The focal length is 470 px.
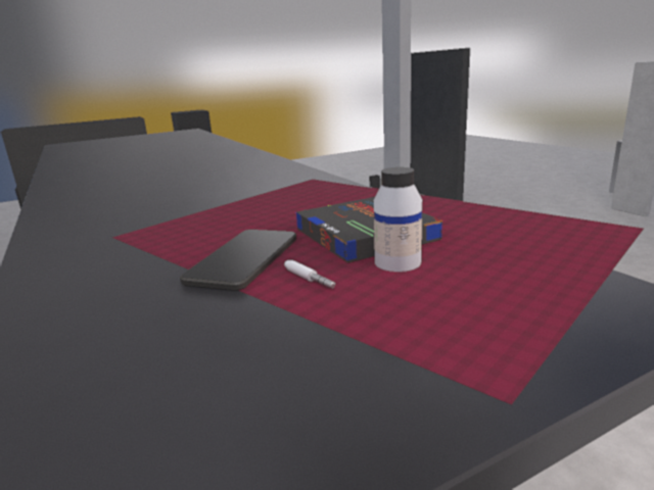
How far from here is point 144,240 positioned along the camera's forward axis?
57.0cm

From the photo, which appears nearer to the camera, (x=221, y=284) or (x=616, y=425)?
(x=616, y=425)

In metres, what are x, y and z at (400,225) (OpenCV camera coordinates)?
(0.067, -0.018, 0.426)

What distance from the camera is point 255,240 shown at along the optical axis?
0.52 metres

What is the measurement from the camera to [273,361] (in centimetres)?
31.7

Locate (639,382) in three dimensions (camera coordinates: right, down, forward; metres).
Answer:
(0.186, 0.082, 0.279)

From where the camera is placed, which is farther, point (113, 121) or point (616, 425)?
point (113, 121)

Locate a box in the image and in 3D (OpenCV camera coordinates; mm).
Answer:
(354, 229), at (29, -17, 494)

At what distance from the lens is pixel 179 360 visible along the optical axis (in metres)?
0.32

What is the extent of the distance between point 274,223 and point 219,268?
167 millimetres

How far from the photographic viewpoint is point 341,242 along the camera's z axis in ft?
1.54

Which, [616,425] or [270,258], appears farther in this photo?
[270,258]

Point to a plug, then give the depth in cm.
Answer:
(308,274), 42.9 cm

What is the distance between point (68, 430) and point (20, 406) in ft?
0.15

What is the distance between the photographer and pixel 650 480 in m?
1.11

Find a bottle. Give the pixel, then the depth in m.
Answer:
(398, 221), 0.425 m

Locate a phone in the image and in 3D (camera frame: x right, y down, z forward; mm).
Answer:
(238, 260), at (-88, 16, 468)

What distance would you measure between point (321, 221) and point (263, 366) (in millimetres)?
243

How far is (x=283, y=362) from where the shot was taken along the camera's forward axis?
12.41 inches

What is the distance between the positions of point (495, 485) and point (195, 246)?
1.320ft

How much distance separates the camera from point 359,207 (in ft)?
1.86
